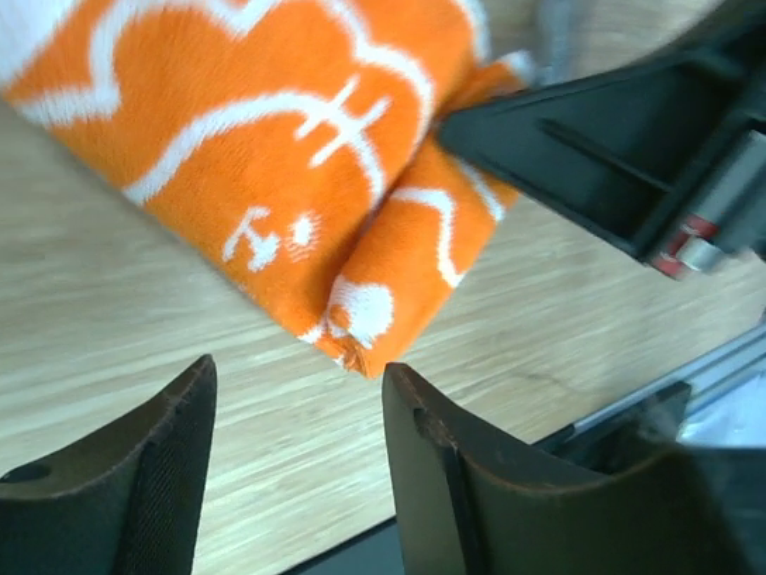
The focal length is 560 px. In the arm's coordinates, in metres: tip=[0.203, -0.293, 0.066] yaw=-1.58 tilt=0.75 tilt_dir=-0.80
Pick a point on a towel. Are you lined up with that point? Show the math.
Towel: pixel (256, 103)
Spot straight below the gripper: (206, 303)
Offset right in the image ≈ 0.012 m
Offset up in the image ≈ 0.067 m
Image right, in the arm's axes = (cos(yaw), sin(yaw)) = (cos(-1.58), sin(-1.58)) = (-0.009, -1.000)
Image up, in the arm's axes = (-sin(yaw), cos(yaw)) = (1.000, -0.009)
Move = offset right · image right + offset up · image up = 0.012 · (-0.009, -1.000) + 0.067 · (1.000, -0.009) = (0.067, -0.013) m
Target = tip + move = (0.203, -0.293) + (0.067, -0.013) = (0.270, -0.306) m
Distance to move = √(0.067² + (-0.013)²) = 0.068 m
Lined up (within 0.02 m)? 0.068 ≥ 0.02, so no
